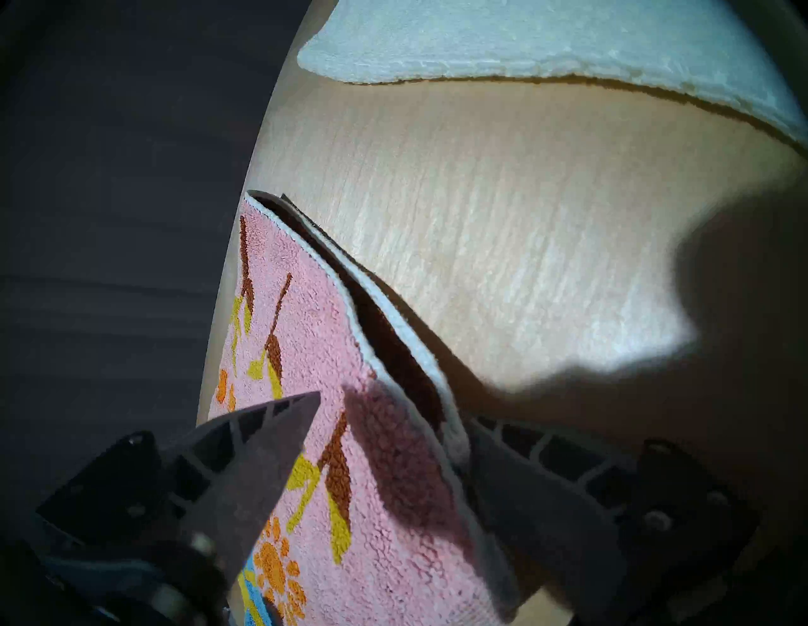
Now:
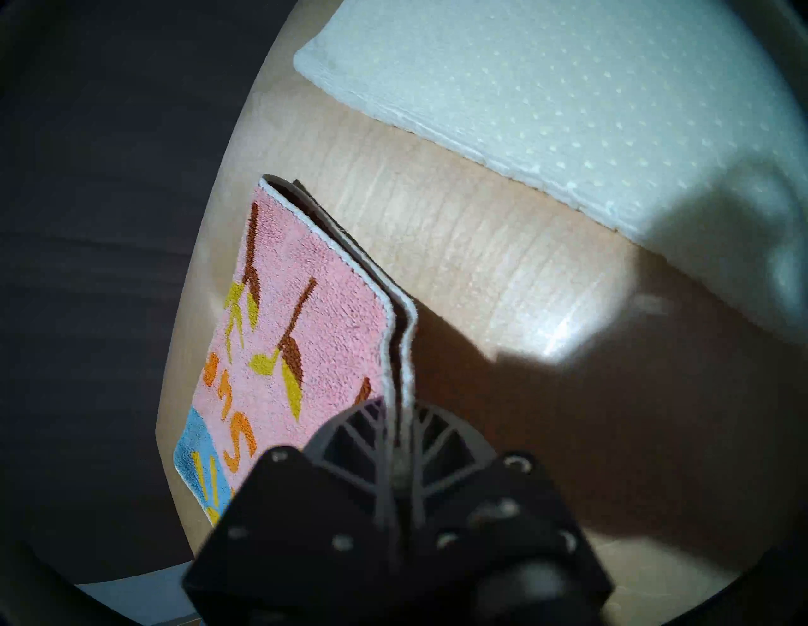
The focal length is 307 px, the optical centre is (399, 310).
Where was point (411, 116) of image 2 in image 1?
[414, 58]
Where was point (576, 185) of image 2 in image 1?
[620, 49]
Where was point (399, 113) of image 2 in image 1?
[401, 61]
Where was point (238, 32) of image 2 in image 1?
[262, 78]
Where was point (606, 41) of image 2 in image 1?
out of view
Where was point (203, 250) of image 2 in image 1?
[228, 275]
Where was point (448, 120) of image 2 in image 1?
[455, 44]
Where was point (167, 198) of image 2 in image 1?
[207, 242]
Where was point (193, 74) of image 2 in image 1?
[223, 121]
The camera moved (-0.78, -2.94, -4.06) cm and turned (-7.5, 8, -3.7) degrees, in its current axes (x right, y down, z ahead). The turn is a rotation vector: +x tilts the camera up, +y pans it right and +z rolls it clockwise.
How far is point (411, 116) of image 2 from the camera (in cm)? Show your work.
In image 1: (414, 58)
Lens distortion: too large to triangulate
Depth ≈ 14.9 cm
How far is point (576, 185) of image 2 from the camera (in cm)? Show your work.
In image 1: (620, 49)
Lens distortion: too large to triangulate
Depth ≈ 10.2 cm
